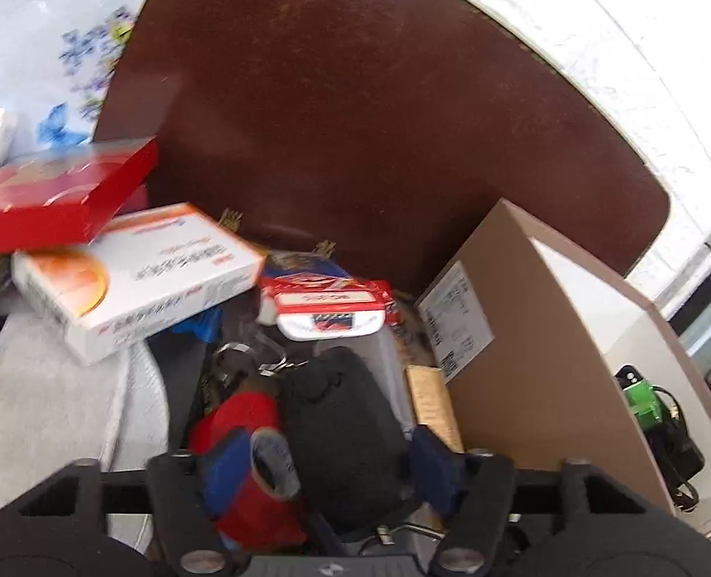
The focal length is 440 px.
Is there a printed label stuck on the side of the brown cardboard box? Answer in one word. Yes
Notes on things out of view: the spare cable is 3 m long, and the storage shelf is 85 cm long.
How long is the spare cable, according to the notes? The notes say the spare cable is 3 m long.
Which has the larger distance to the camera, the green-and-black gadget at pixel (649, 407) or the spot at (121, 219)? The green-and-black gadget at pixel (649, 407)
What's the camera's distance to the point at pixel (337, 436)? A rough figure will do. 16 cm
i need the depth for the open cardboard box at pixel (543, 354)
A rough figure will do. 23 cm
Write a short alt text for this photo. A gripper reaches toward a cluttered pile of boxes, pouches and small items in front of a dark brown panel.
Tell me if the orange-and-white medicine box at pixel (138, 278) is beyond 6.7 cm from the camera. Answer yes or no. Yes
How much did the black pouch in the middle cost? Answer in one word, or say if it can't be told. Unknown
